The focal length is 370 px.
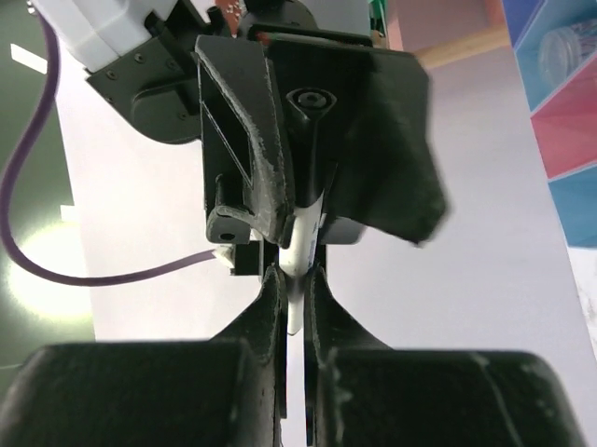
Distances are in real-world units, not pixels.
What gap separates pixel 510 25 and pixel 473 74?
21.4 cm

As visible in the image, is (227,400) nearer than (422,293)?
Yes

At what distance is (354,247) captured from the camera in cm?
64.8

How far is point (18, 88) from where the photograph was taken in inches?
60.43

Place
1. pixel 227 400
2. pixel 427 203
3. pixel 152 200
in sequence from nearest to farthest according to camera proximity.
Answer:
pixel 227 400 < pixel 427 203 < pixel 152 200

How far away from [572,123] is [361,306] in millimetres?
405

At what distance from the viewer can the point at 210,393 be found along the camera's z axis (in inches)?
1.25

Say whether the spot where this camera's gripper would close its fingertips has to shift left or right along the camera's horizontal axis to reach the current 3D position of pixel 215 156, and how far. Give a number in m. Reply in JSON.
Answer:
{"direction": "left", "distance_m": 0.036}

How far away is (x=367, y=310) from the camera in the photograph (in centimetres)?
63.9

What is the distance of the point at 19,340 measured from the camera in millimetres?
1322

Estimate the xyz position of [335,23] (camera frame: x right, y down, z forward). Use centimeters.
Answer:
(3.8, -24.0, 43.2)

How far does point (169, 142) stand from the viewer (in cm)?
23.3

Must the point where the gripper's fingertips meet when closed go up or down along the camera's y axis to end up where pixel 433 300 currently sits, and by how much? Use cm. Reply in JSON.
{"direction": "down", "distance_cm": 10.8}

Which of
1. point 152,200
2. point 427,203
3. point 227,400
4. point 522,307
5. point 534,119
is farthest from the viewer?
point 152,200

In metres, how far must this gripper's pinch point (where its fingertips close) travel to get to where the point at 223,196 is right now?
0.04

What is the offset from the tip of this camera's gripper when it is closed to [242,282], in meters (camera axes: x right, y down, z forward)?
(-0.116, 0.092, 0.552)

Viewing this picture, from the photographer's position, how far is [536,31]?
35.7cm

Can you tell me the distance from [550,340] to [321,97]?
24.25 inches

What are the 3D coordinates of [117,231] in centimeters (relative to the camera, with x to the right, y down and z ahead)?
(-39.8, 1.4, 77.5)

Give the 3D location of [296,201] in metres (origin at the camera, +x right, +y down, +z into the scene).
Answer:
(-0.002, -0.007, 0.104)

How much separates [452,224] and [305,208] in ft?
1.83

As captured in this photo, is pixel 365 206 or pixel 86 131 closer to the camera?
pixel 365 206

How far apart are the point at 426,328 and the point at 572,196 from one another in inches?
12.59

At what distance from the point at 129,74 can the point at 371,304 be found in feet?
1.75

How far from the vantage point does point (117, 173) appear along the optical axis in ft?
2.54

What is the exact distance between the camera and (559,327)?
56.3cm
